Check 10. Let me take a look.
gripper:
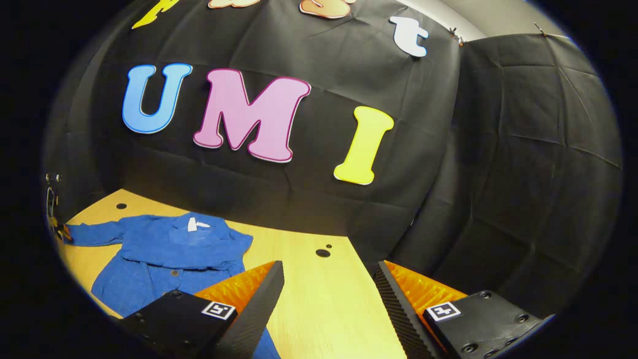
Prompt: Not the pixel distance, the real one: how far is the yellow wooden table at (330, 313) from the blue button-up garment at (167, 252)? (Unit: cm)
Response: about 48.4cm

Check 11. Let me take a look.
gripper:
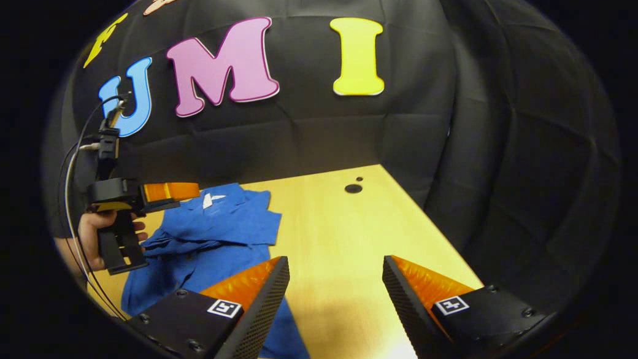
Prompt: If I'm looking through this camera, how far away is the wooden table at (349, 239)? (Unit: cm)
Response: about 39.0cm

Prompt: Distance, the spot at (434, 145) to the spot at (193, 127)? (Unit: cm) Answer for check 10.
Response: about 95.6cm

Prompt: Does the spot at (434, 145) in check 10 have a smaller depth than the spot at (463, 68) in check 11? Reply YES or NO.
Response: NO

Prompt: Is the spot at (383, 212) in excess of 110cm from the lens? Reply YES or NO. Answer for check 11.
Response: NO

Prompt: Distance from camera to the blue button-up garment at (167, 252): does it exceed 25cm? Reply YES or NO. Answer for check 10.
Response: YES

